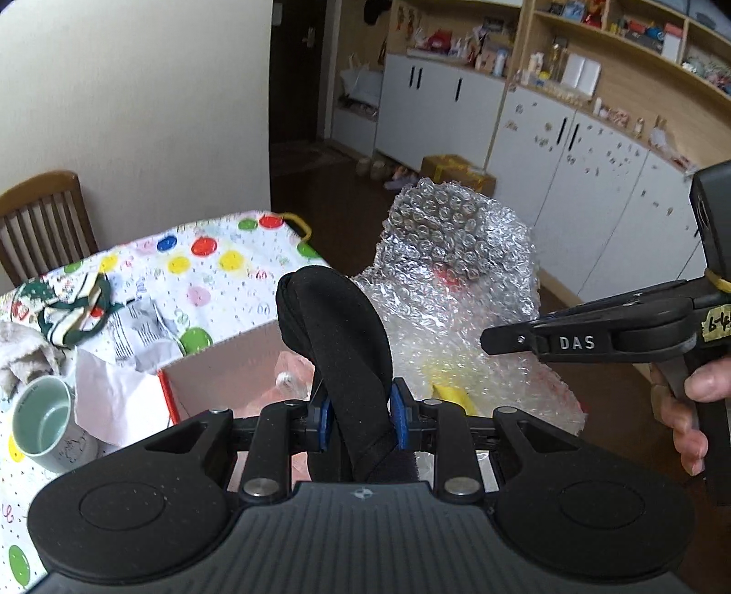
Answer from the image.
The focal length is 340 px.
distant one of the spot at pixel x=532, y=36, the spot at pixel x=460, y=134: the spot at pixel x=460, y=134
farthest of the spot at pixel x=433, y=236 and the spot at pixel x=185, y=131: the spot at pixel x=185, y=131
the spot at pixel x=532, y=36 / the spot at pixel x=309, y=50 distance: 192 cm
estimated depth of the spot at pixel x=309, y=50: 235 cm
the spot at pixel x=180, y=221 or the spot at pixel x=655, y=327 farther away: the spot at pixel x=180, y=221
